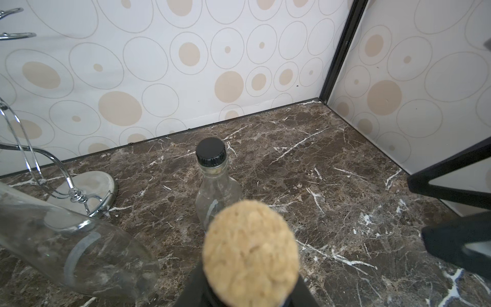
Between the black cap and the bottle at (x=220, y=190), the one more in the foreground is the black cap.
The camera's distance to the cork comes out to 5.3 centimetres.
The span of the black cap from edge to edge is 2.8 centimetres.
